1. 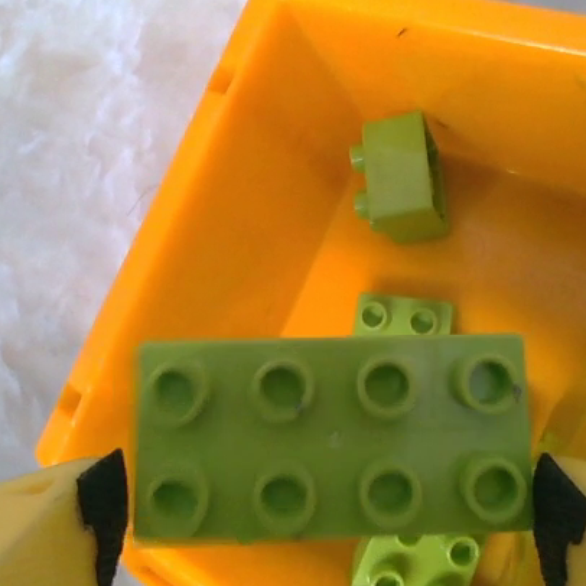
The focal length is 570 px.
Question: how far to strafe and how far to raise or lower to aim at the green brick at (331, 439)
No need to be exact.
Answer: right 0 centimetres, up 1 centimetre

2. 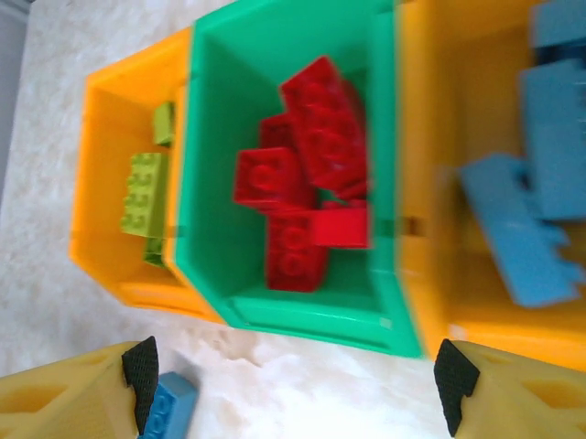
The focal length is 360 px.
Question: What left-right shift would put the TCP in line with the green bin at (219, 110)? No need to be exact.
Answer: left 4 centimetres

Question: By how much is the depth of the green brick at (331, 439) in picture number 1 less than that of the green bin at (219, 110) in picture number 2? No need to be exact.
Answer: 12 centimetres

